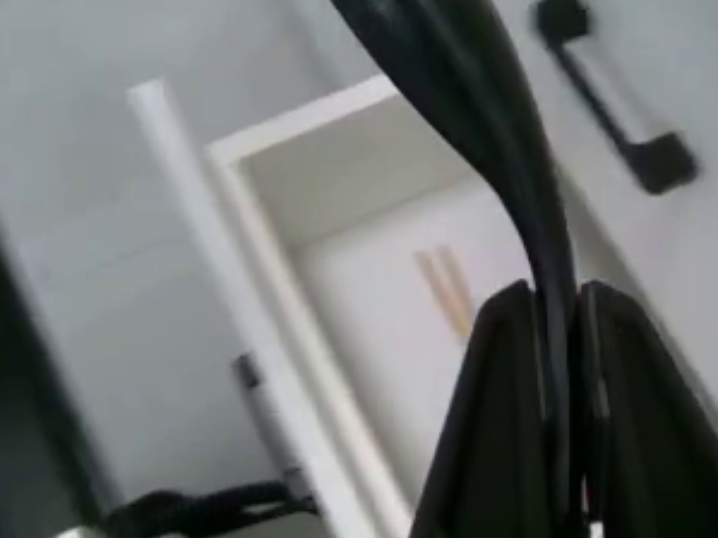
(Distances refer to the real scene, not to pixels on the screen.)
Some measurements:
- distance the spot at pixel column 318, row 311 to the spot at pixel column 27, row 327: 237 millimeters.
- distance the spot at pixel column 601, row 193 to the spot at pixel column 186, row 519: 474 millimeters.
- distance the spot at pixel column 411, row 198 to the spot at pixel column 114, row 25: 690 millimeters.
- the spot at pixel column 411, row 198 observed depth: 597 millimeters.
